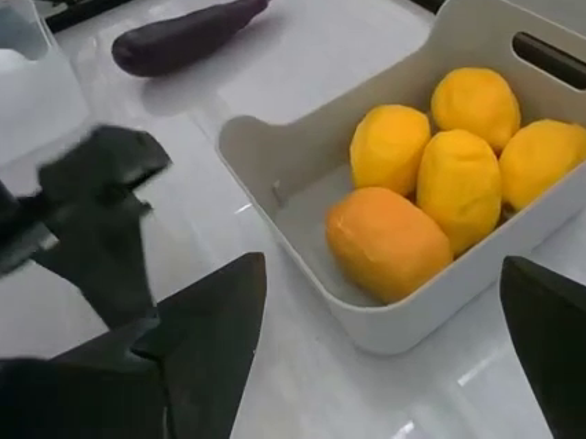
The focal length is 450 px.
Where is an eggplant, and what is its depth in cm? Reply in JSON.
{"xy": [168, 44], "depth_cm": 38.5}
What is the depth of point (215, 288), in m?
0.083
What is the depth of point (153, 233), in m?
0.303
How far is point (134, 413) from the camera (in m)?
0.051
